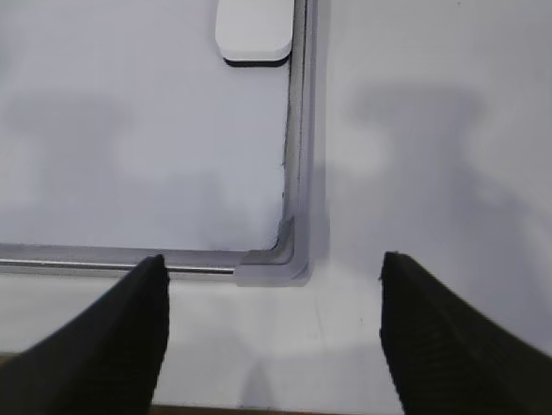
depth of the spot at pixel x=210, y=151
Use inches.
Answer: 13.5 inches
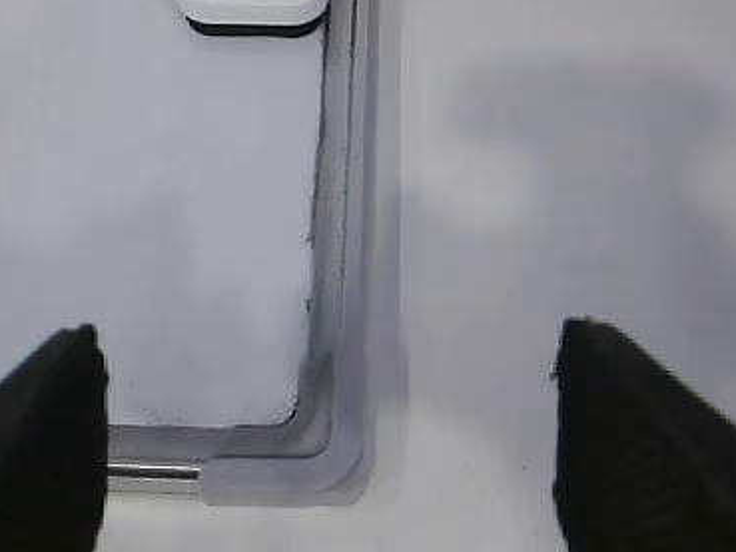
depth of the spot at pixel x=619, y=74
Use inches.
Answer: 15.0 inches
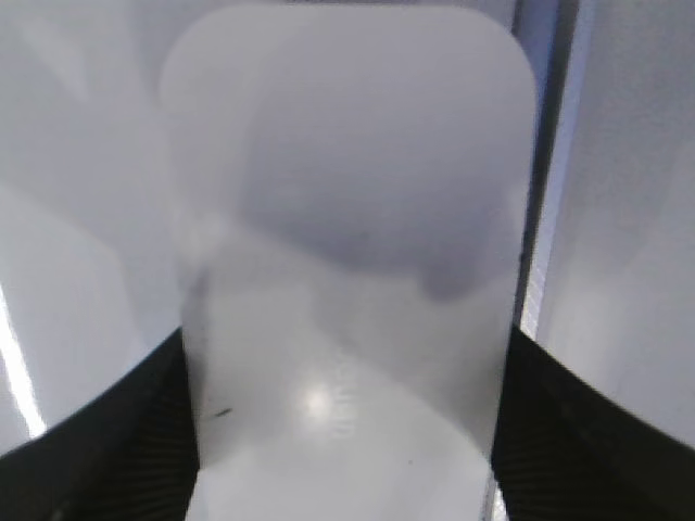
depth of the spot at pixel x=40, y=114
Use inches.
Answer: 5.1 inches
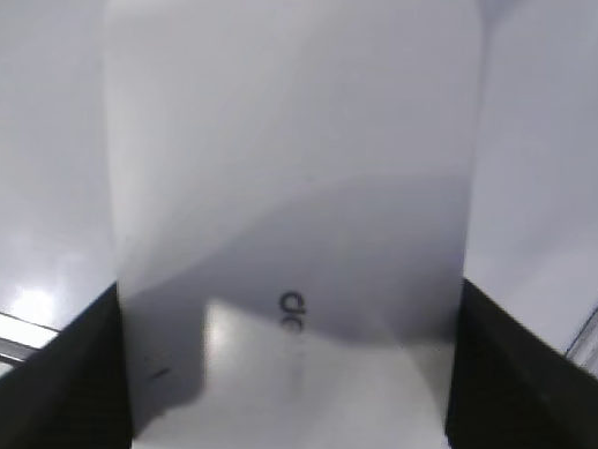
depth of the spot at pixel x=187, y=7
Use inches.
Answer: 3.2 inches
